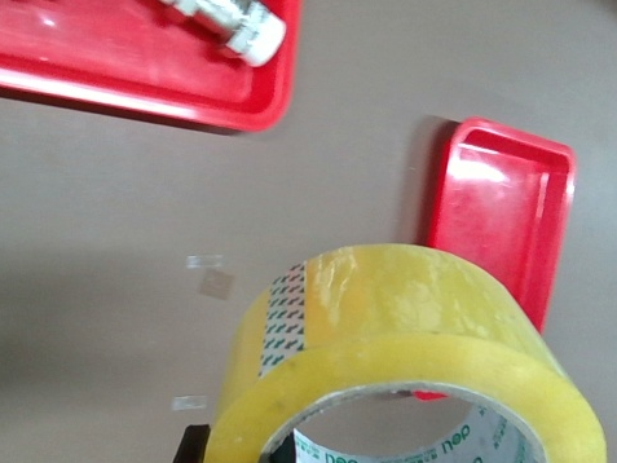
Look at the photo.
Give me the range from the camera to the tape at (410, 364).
11.8 cm

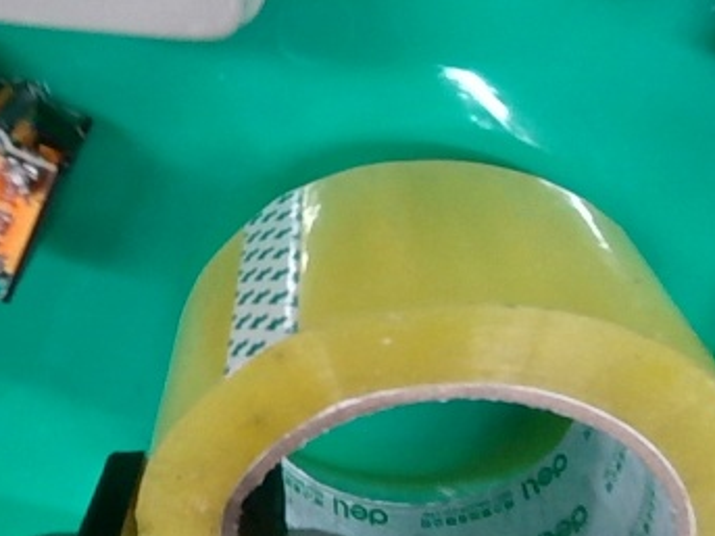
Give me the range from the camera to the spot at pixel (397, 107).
16.5 cm

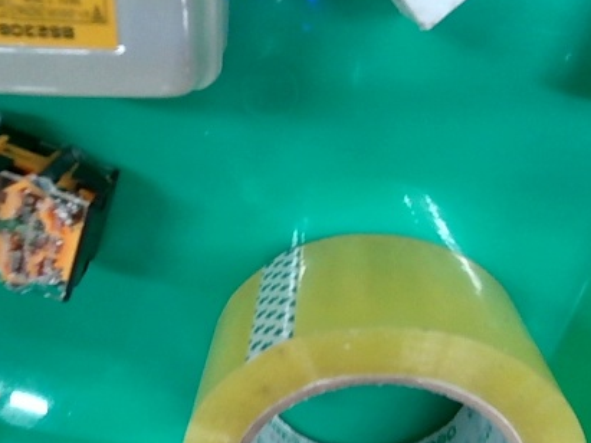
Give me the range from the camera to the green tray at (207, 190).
16.7 cm

